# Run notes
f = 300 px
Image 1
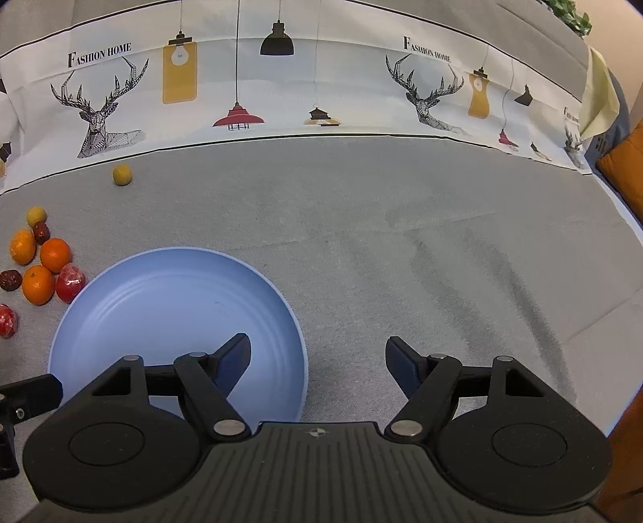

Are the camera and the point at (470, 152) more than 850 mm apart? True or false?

false

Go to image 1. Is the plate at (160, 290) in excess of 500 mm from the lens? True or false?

false

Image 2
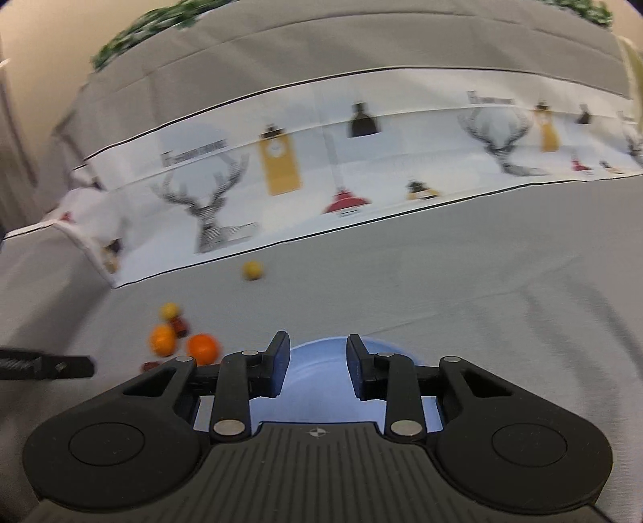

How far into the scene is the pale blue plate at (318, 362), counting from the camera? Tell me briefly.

Roughly 286 mm.

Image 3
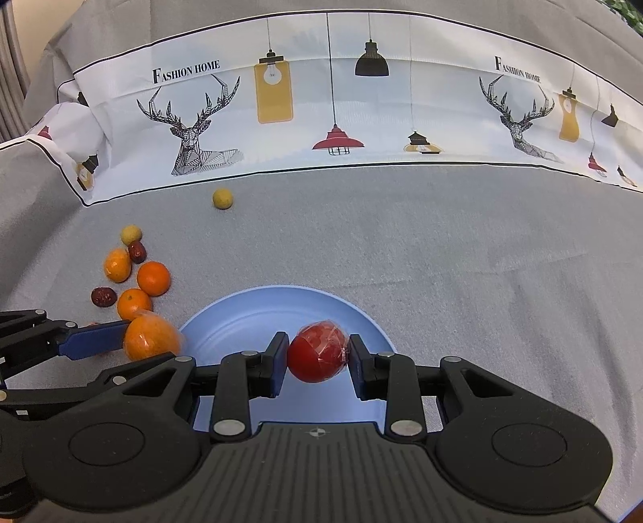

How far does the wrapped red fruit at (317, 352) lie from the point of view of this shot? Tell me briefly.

Roughly 127 mm.

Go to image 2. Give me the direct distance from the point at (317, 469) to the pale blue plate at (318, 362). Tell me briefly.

Approximately 246 mm.

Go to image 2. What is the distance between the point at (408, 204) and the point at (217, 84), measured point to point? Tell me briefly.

~415 mm

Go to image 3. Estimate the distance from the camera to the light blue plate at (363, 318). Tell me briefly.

237 mm, roughly.

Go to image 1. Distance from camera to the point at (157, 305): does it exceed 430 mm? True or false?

false

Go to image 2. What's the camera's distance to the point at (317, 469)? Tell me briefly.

Somewhere near 46 mm.

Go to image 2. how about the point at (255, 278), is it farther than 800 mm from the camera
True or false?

false

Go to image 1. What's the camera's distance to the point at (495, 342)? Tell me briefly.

Maybe 239 mm.

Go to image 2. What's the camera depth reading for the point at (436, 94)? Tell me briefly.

Close to 476 mm.

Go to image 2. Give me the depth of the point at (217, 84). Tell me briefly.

Depth: 461 mm.

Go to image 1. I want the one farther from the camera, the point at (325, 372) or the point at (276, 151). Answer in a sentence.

The point at (276, 151) is further away.

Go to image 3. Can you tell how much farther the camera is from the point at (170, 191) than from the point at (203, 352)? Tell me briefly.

168 mm more distance.

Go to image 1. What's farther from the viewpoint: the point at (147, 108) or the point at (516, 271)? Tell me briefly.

The point at (147, 108), I'd say.

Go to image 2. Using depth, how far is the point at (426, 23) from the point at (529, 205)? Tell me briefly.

About 400 mm apart.

